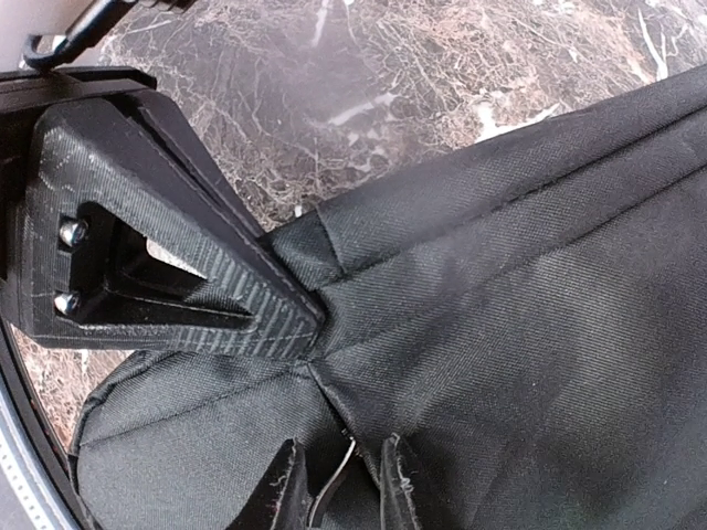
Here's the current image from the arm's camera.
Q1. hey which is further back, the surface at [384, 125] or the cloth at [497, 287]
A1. The surface at [384, 125]

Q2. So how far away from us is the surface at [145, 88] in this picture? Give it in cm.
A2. About 9.2 centimetres

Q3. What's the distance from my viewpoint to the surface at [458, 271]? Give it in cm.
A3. About 9.2 centimetres

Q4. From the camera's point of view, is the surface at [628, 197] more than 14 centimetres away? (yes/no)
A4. No

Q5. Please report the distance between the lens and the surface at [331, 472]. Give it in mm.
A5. About 95 millimetres

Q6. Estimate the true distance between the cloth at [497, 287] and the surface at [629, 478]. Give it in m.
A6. About 0.076 metres

